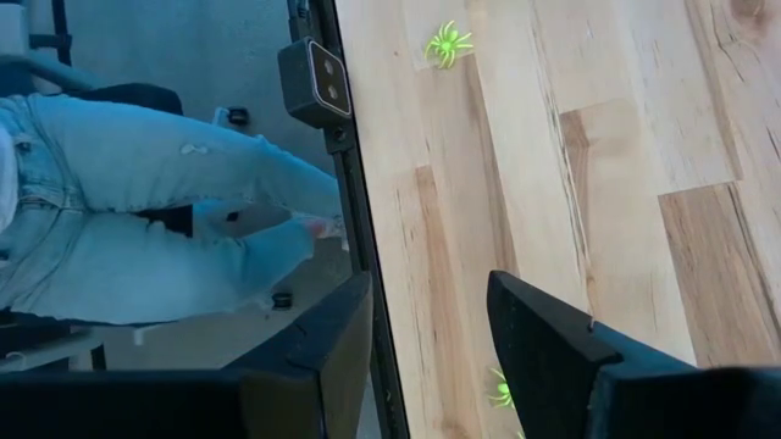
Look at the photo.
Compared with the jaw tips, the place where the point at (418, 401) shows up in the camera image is lower.
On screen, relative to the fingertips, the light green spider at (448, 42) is higher.
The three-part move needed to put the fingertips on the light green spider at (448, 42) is 2 cm to the right, 7 cm up and 21 cm forward.
